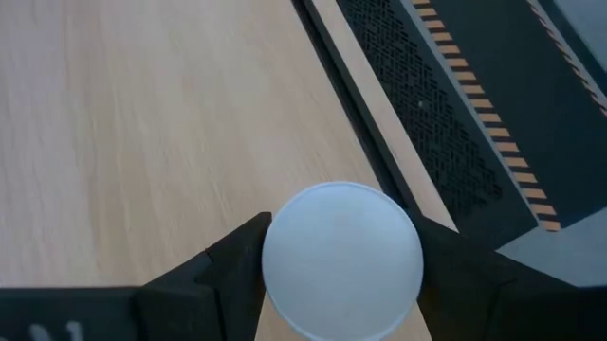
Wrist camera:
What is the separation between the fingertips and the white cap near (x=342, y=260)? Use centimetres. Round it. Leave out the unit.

3

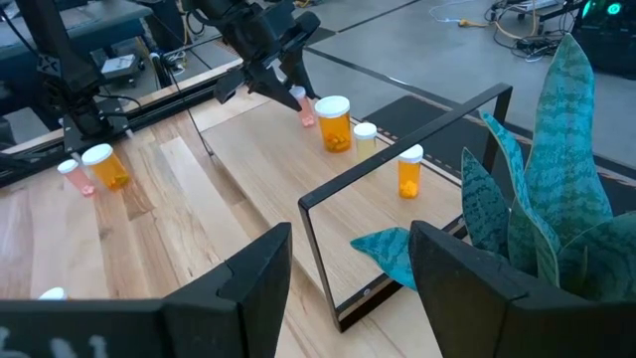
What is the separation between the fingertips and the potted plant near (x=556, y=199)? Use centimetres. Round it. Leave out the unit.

17

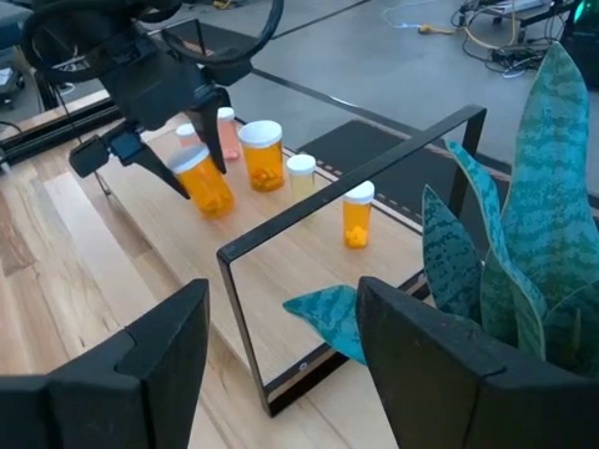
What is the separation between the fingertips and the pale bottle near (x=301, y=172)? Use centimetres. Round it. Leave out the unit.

28

